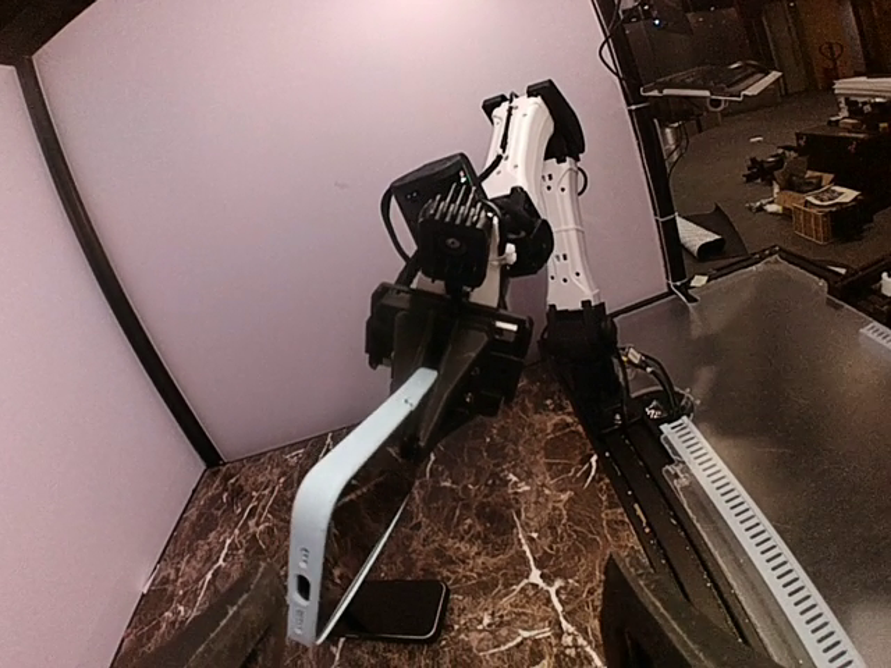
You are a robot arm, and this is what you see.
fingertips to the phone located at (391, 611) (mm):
left 48; down 357; forward 224
